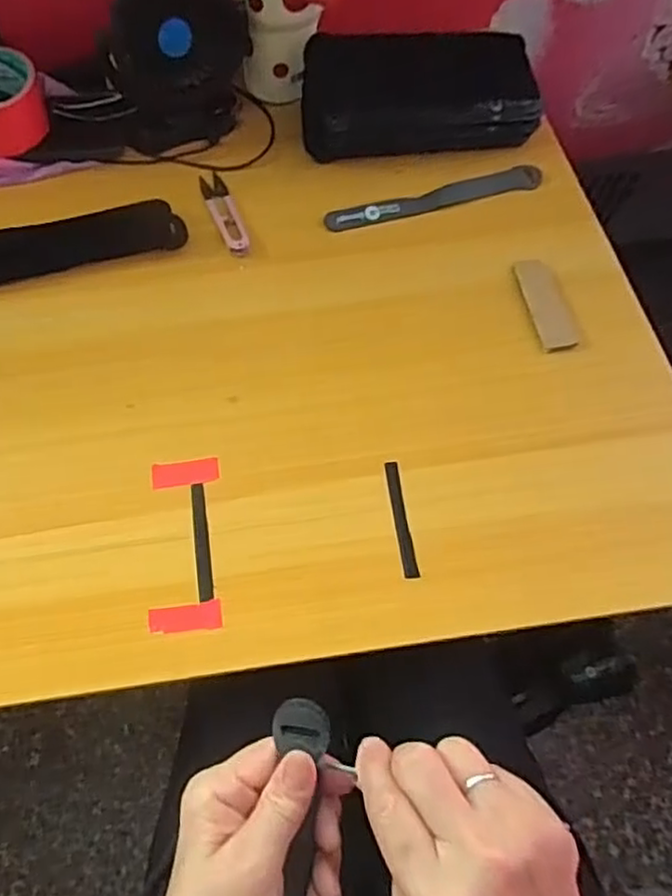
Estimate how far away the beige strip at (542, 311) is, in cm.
51.8
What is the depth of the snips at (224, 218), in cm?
57.8
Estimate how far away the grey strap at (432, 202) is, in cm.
57.6
